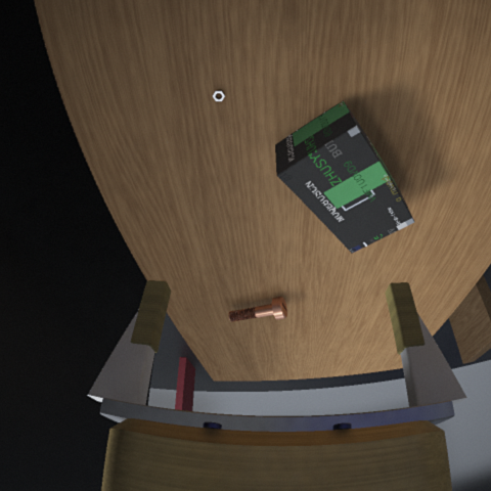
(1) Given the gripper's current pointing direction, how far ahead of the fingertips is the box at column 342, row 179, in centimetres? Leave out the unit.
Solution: 15.9
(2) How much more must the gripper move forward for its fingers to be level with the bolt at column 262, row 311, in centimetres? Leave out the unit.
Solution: 19.0
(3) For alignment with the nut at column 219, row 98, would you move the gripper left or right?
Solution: left
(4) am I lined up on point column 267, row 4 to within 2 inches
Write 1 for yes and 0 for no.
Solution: 0
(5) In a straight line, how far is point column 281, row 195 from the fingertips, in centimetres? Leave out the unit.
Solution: 24.8
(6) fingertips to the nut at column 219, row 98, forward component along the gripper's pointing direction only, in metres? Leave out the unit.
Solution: 0.206
